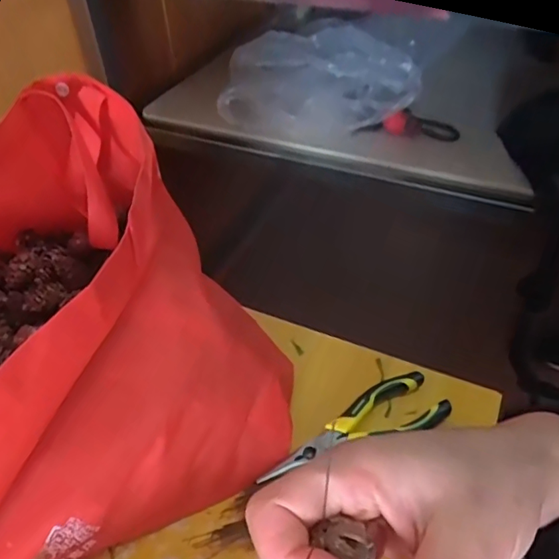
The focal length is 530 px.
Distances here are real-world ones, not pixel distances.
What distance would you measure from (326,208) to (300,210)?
0.160 feet

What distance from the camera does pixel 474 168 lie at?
1.925 feet

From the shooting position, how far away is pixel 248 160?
2.385 feet

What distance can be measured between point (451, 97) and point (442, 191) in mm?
101

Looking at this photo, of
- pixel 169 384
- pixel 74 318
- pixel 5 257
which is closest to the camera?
pixel 74 318

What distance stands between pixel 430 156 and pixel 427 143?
0.028m

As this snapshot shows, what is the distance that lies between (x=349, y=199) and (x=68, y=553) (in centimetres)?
50.8

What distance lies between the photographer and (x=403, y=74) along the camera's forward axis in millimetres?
598

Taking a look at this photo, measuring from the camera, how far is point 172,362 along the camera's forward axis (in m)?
0.352

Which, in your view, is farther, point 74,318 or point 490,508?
point 74,318

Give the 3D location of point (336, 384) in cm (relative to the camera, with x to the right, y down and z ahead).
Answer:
(5.3, 9.6, 48.3)

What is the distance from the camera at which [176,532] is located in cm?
36.9

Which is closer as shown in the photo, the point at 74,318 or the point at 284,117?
the point at 74,318

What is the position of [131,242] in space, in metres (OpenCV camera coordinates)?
(-0.084, -0.021, 0.300)

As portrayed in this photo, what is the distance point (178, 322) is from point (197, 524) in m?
0.144

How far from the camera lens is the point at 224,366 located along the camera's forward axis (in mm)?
371

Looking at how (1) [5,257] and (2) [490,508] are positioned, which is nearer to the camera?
(2) [490,508]

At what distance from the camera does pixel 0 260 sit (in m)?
0.459

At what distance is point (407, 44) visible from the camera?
615 millimetres

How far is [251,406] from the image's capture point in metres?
0.381

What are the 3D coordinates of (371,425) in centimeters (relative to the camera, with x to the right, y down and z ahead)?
(7.3, 11.7, 42.0)

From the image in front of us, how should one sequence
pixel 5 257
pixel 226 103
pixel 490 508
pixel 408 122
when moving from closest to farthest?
pixel 490 508 < pixel 5 257 < pixel 226 103 < pixel 408 122
